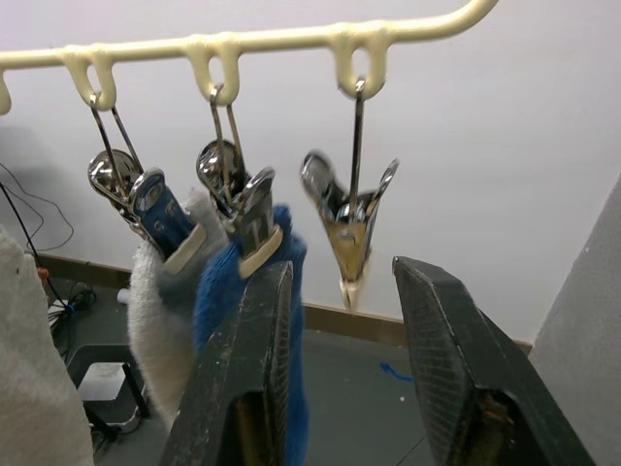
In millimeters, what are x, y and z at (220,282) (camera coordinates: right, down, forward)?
(-37, 22, 157)

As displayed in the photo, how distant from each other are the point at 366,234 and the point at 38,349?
227 mm

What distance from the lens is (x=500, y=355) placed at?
6.4 centimetres

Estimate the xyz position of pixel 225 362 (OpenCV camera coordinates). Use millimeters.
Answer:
(-15, 22, 65)

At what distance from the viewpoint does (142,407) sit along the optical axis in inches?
37.48

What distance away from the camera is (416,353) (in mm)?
84

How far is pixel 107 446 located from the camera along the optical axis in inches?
35.91

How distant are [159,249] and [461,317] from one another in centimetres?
13.0

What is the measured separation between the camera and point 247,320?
73 millimetres

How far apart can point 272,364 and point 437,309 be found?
0.111 ft

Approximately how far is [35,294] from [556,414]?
276 mm

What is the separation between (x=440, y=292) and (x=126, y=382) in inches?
46.97

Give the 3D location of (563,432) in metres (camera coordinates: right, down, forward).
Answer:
(0.038, 0.030, 0.057)

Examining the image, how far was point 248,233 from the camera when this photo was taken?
15.8 centimetres

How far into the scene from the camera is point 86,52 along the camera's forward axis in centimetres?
17.6

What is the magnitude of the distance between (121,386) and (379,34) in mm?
1164

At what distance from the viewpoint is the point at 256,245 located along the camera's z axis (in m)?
0.16

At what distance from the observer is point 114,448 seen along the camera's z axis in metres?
0.91
